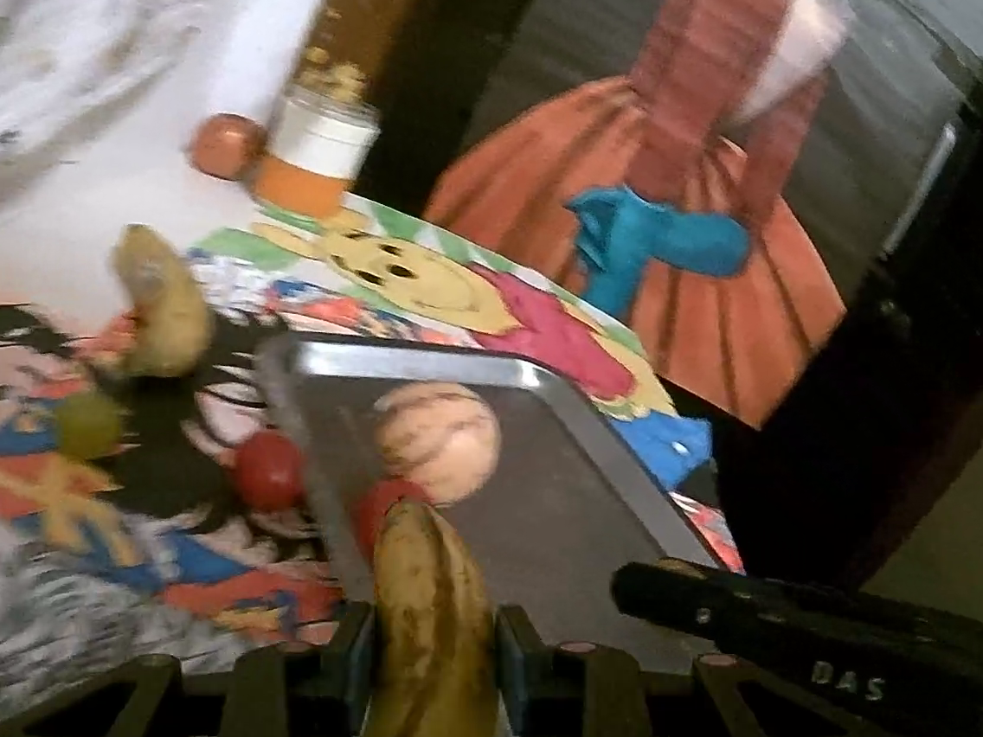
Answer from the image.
Prompt: After a horizontal mirror of the image, is the red tomato @ <267, 464> found to the left or right of the banana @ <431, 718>?
1) right
2) left
Response: 1) right

Prompt: To line the red tomato @ <267, 464> up vertically with the banana in the picture, must the red tomato @ <267, 464> slide to the left?
1) yes
2) no
Response: 2) no

Prompt: Moving straight at a fixed speed, which of the red tomato @ <267, 464> or the banana would take the camera fewer seconds to touch?
1) the red tomato
2) the banana
Response: 2) the banana

